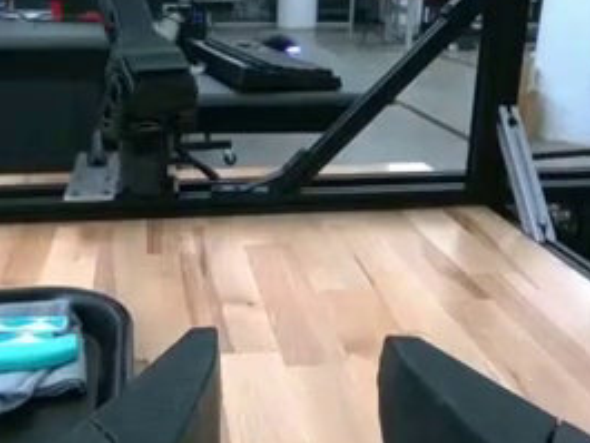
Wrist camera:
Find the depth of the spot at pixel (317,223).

27 inches

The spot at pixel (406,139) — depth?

133 inches

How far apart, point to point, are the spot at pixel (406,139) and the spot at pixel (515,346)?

115 inches

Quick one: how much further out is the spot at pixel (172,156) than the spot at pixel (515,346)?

8 inches

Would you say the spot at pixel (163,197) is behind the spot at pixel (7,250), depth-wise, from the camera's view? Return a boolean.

true

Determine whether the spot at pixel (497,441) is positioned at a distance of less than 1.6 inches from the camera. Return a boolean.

false

